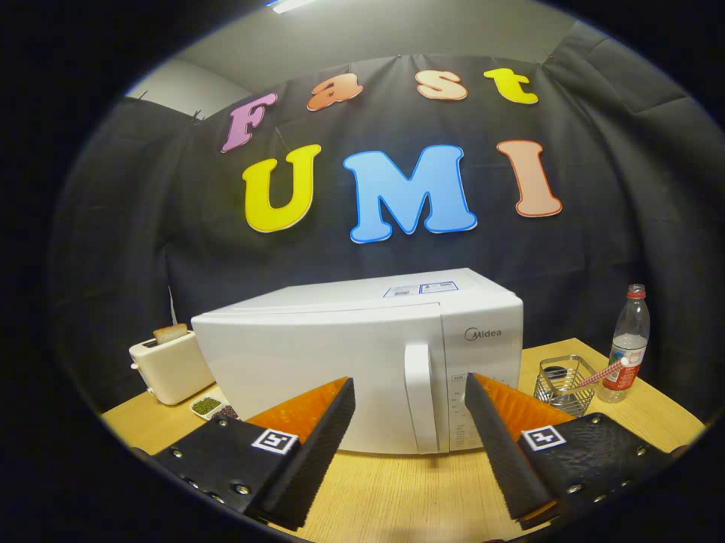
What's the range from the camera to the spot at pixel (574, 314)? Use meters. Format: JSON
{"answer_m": 0.491}

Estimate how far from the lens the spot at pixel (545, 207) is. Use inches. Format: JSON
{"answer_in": 20.8}

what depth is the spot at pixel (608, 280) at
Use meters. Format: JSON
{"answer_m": 0.442}

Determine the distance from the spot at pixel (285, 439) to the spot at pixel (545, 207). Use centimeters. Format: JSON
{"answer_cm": 75.6}

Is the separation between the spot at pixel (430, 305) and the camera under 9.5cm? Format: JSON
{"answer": false}

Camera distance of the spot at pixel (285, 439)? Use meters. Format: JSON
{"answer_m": 0.068}

